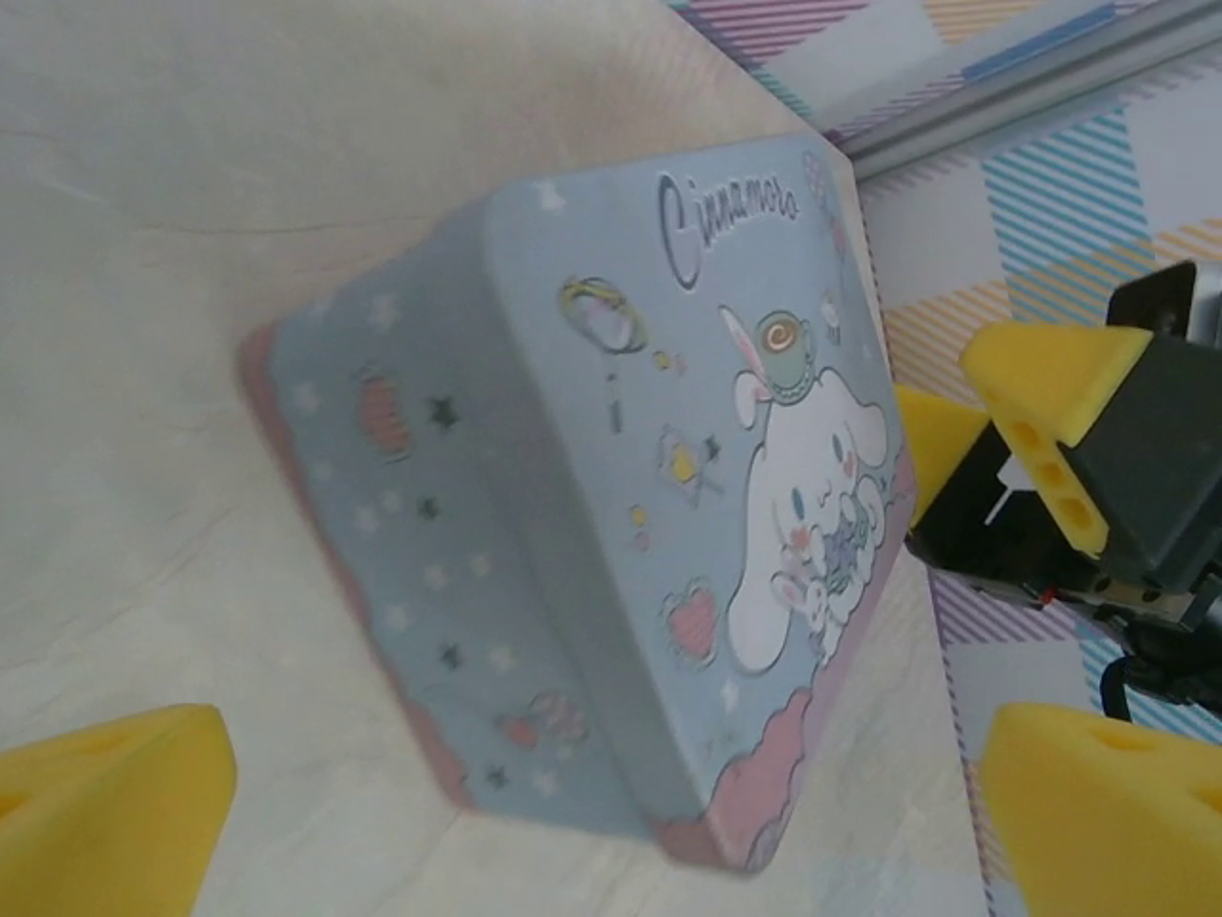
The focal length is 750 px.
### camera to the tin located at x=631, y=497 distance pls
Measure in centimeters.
12.0 cm

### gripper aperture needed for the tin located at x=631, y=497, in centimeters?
11.5 cm

